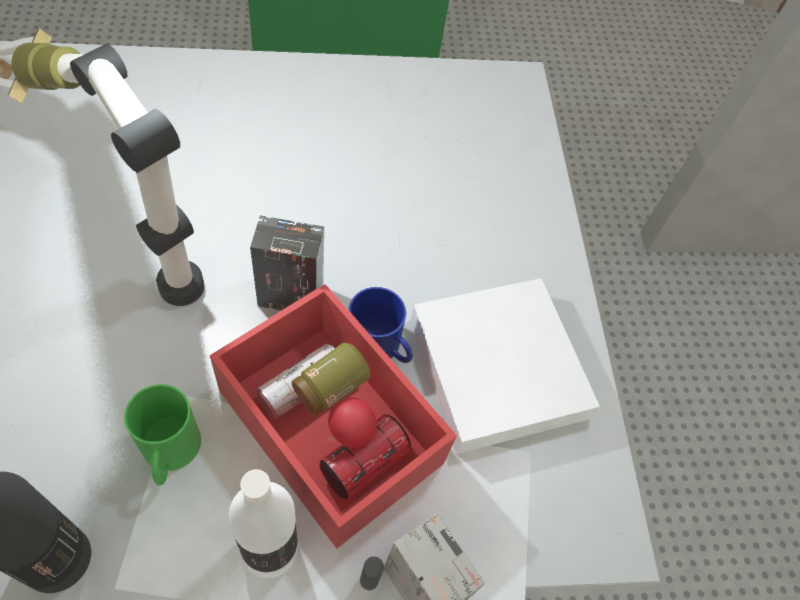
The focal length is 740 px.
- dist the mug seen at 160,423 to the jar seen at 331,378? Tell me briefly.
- roughly 285 millimetres
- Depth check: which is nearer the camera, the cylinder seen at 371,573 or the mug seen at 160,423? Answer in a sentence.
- That's the cylinder.
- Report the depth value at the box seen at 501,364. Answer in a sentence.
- It's roughly 1142 millimetres from the lens.
